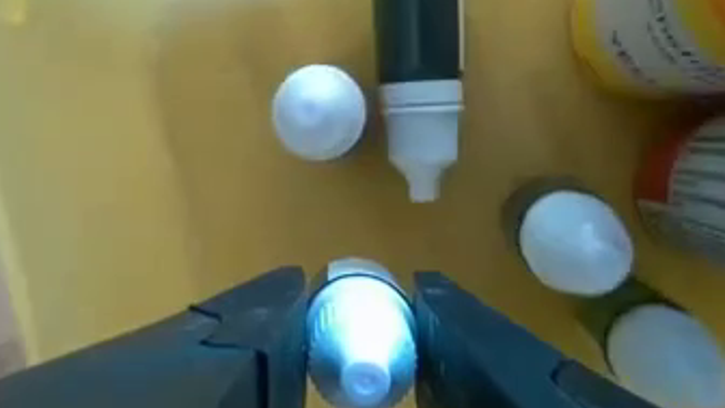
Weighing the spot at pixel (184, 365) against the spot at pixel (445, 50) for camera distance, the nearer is the spot at pixel (184, 365).
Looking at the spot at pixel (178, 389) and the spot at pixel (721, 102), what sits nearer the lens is the spot at pixel (178, 389).
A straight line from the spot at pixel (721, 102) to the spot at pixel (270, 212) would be 100 millimeters long.
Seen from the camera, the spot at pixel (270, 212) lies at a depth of 169 millimeters.
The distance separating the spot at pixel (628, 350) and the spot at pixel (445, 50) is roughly 69 millimeters.
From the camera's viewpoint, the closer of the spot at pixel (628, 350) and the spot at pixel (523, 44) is the spot at pixel (628, 350).
